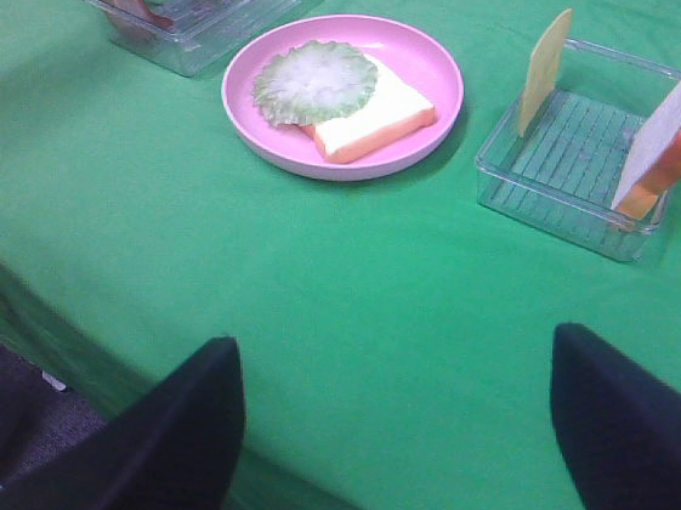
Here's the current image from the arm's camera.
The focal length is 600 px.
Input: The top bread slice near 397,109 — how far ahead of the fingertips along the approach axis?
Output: Close to 0.408m.
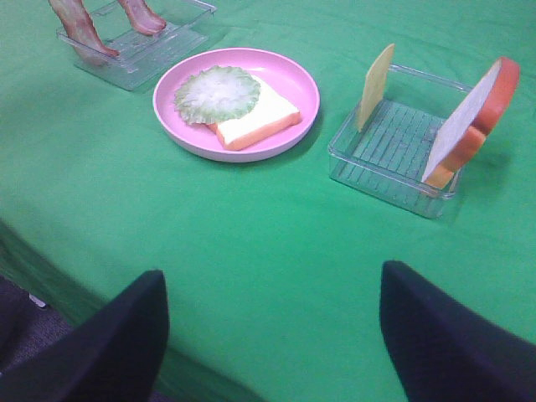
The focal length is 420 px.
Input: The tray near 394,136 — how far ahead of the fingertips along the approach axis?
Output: Close to 0.405m.
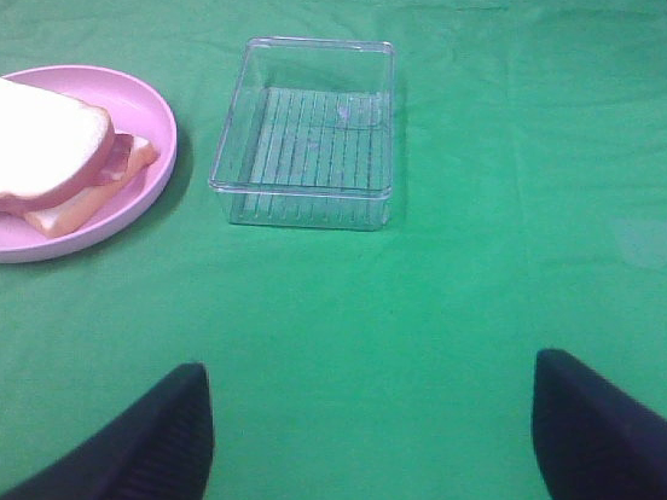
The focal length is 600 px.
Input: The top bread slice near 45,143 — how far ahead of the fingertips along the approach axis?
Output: Close to 0.343m.
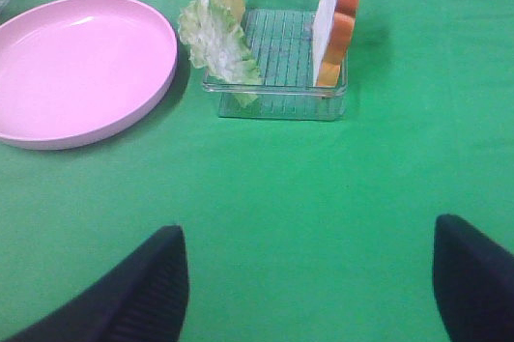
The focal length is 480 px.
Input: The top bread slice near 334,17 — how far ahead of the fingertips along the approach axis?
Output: Close to 0.318m.
